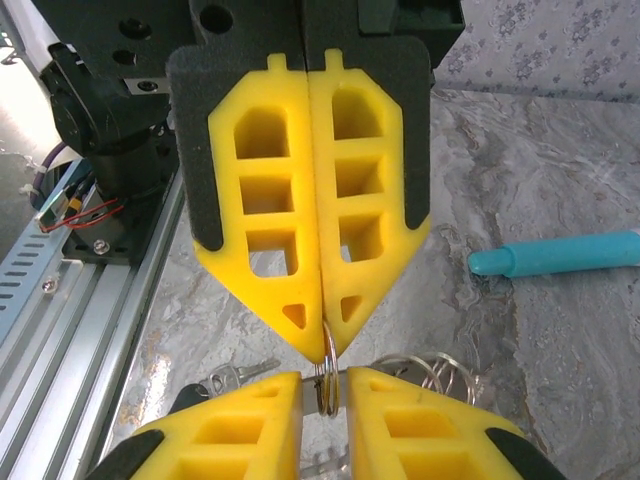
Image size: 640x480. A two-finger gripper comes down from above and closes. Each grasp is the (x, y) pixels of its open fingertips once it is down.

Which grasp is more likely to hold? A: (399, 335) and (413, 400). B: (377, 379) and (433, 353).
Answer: A

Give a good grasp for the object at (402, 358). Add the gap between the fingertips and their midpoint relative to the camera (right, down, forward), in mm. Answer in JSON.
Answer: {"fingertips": [[399, 347], [405, 387]], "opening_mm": 33, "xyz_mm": [63, 99, 304]}

